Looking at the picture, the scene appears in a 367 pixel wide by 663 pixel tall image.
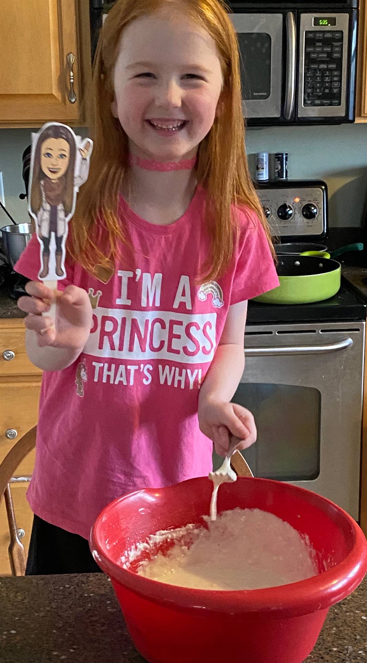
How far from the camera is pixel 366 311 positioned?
1919 millimetres

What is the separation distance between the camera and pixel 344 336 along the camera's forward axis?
1.93m

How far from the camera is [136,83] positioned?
2.73 ft

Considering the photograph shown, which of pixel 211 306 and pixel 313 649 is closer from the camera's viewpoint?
pixel 313 649

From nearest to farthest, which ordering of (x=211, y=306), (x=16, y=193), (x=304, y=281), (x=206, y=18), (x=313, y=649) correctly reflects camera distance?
(x=313, y=649)
(x=206, y=18)
(x=211, y=306)
(x=304, y=281)
(x=16, y=193)

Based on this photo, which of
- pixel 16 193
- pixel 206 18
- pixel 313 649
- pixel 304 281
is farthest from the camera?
pixel 16 193

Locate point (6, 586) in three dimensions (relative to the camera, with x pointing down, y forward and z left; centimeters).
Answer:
(29, 73, 20)

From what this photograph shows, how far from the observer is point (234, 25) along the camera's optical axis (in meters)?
1.97

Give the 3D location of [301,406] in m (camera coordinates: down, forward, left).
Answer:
(0.23, 2.03, -0.37)

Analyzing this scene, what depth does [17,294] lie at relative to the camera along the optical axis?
1.99m

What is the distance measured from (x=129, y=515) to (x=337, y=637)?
0.24 m

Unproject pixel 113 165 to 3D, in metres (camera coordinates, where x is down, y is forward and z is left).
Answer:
(-0.25, 0.98, 0.10)

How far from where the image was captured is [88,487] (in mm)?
1020

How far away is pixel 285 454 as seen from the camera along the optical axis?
6.83 feet

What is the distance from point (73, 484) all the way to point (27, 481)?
1093 millimetres

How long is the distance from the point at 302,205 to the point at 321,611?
2.02 metres

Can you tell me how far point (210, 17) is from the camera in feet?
2.86

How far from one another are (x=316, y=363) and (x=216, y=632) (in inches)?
58.1

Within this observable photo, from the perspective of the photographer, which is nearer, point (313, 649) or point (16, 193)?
point (313, 649)

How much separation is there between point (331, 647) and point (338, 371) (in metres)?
1.39

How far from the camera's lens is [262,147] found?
2.53 meters

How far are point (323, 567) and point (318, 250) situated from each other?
1810 mm
